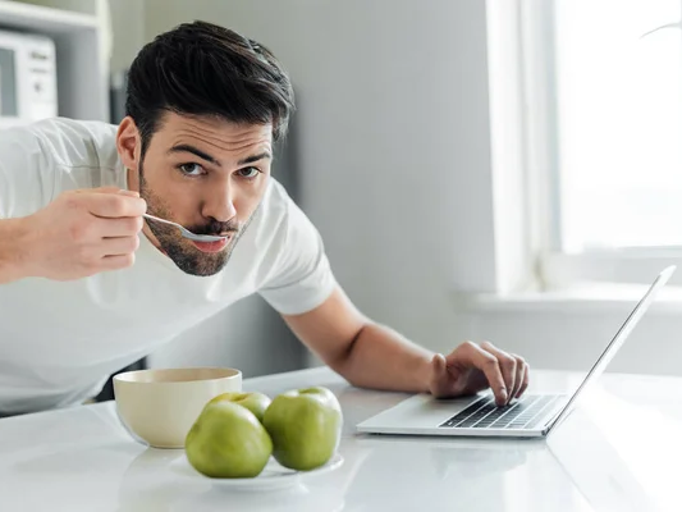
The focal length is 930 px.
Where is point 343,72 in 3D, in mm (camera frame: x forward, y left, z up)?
(2635, -7, 523)

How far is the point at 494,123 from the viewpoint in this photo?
7.73ft

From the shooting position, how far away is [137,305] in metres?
1.48

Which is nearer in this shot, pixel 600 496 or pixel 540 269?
pixel 600 496

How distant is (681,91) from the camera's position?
2210mm

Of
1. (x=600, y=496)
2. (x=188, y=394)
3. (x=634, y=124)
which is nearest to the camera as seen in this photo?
(x=600, y=496)

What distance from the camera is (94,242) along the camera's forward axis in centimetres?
101

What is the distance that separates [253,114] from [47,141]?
330 millimetres

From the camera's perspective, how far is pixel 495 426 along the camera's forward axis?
3.66ft

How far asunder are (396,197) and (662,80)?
74 centimetres

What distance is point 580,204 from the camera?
7.91 feet

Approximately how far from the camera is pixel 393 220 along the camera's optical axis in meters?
2.55

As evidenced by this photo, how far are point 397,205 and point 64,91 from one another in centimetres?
100

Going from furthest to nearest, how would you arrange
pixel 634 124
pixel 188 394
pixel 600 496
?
pixel 634 124
pixel 188 394
pixel 600 496

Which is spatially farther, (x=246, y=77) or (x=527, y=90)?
(x=527, y=90)

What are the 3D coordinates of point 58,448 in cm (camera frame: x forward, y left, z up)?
(109, 33, -23)

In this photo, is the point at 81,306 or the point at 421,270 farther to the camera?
the point at 421,270

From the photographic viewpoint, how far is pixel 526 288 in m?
2.43

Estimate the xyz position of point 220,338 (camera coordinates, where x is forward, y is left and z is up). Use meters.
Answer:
(2.53, 0.33, -0.23)

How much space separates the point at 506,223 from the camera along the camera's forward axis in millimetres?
2381

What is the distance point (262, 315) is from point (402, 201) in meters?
0.52

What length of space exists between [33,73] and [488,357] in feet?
5.26

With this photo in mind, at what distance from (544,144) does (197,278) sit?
4.03 feet
